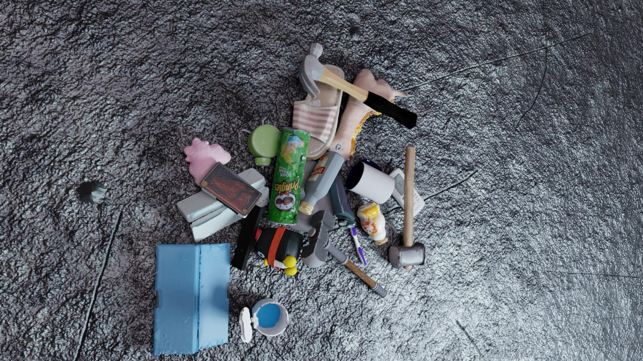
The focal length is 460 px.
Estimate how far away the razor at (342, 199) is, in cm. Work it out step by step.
Edge pixels: (336, 177), (354, 226)
Actual span parallel to the image plane ≈ 13.3 cm
Apparent span = √((354 − 336)² + (226 − 177)²) = 52 px
Distance = focal length × actual span ÷ apparent span = 460 × 13.3 ÷ 52 = 117.7 cm
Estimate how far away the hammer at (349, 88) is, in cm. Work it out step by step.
Edge pixels: (309, 48), (415, 125)
Actual span parallel to the image plane ≈ 32.6 cm
Apparent span = √((415 − 309)² + (125 − 48)²) = 131 px
Distance = focal length × actual span ÷ apparent span = 460 × 32.6 ÷ 131 = 114.5 cm
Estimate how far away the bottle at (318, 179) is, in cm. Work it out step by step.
Edge pixels: (336, 152), (303, 213)
Actual span parallel to the image plane ≈ 16.8 cm
Apparent span = √((336 − 303)² + (213 − 152)²) = 69 px
Distance = focal length × actual span ÷ apparent span = 460 × 16.8 ÷ 69 = 112.0 cm
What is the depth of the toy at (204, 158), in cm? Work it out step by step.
Edge pixels: (194, 181), (229, 153)
Actual span parallel to the image plane ≈ 10.0 cm
Apparent span = √((229 − 194)² + (181 − 153)²) = 45 px
Distance = focal length × actual span ÷ apparent span = 460 × 10.0 ÷ 45 = 102.2 cm
